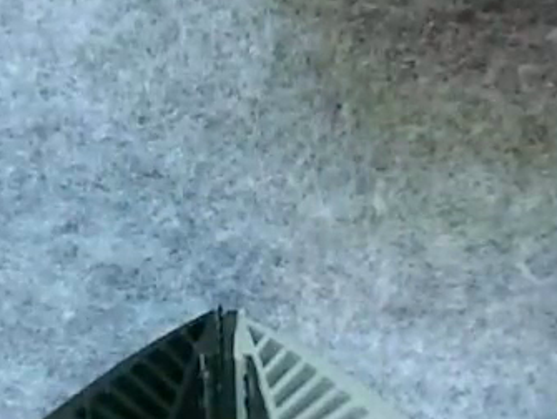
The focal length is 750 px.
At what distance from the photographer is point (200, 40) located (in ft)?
0.37

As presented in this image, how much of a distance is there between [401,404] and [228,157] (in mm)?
49

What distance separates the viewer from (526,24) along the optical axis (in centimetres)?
11.5

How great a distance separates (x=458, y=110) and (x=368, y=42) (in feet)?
0.06

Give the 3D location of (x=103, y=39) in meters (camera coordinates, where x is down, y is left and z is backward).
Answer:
(-0.026, 0.026, -0.113)

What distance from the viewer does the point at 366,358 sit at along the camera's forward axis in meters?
0.12

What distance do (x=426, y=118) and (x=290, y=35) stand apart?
0.02 metres

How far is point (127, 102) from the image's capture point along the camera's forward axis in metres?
0.11

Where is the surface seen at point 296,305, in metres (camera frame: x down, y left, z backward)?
(0.015, -0.003, -0.119)

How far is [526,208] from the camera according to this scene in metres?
0.12

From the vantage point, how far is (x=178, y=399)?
4.03 inches

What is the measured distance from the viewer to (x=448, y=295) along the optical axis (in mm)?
120

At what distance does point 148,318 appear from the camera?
11.8cm

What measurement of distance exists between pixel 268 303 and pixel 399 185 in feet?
0.09

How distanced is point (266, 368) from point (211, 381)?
0.01 meters

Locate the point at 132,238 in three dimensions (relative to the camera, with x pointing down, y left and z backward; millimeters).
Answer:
(5, 23, -115)

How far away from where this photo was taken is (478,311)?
0.395 feet

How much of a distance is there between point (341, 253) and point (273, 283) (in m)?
0.01
